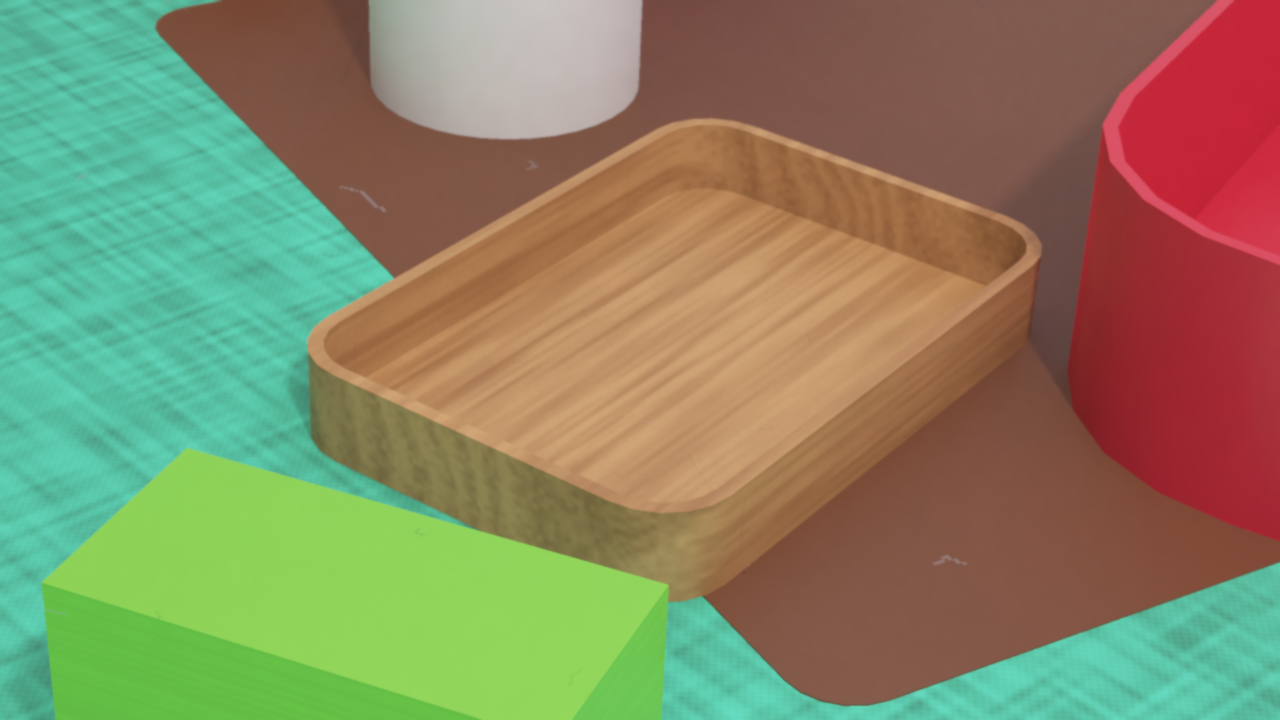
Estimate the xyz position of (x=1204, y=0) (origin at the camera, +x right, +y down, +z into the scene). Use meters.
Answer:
(0.138, -0.088, 0.632)

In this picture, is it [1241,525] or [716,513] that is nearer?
[716,513]

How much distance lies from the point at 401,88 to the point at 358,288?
0.075 m

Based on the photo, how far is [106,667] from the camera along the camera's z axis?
344 millimetres

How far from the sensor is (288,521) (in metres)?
0.355

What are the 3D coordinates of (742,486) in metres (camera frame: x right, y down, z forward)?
(0.016, 0.020, 0.413)

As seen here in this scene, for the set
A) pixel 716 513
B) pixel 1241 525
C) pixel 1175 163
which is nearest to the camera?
pixel 716 513

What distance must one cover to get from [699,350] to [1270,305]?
0.108m

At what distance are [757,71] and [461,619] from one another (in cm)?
27.3

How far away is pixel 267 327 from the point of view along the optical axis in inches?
19.05

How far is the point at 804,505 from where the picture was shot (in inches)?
17.08

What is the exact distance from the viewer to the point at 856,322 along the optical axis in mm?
487

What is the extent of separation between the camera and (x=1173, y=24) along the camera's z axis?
2.031 feet

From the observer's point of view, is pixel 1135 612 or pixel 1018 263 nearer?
pixel 1135 612

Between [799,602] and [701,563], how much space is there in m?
0.017

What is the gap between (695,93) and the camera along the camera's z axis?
576mm

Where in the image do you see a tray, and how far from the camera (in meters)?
(673, 350), 0.476 meters

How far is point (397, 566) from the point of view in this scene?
0.348m
